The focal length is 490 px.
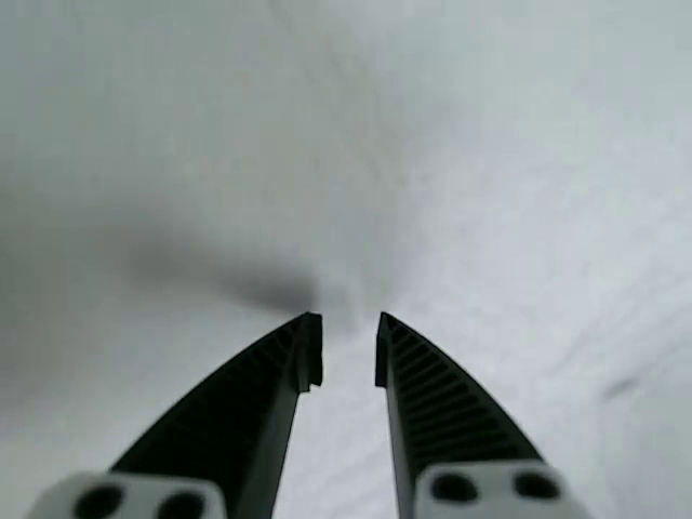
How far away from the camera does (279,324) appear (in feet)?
0.49

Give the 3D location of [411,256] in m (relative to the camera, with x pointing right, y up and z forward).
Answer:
(0.019, 0.001, 0.141)

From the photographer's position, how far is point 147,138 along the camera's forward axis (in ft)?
0.45

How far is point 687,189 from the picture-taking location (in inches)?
5.97

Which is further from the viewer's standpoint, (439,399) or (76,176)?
(76,176)

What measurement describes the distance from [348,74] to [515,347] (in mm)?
94

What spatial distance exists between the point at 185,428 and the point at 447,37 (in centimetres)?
12.0

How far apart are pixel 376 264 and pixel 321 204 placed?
0.02 m

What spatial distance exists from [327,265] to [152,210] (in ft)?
0.17

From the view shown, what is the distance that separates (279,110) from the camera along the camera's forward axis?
0.14 metres

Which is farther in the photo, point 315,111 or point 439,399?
point 315,111

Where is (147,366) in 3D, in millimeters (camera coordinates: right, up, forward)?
(-60, -32, 148)

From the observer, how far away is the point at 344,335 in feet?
0.49

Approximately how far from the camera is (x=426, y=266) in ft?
0.47

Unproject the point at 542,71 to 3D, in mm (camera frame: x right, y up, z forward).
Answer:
(57, 54, 143)

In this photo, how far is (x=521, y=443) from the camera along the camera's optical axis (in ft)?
0.29

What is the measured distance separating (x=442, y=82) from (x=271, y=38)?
0.161ft

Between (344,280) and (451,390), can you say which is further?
(344,280)

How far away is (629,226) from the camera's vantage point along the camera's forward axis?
0.491 ft

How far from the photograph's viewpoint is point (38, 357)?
0.471 ft
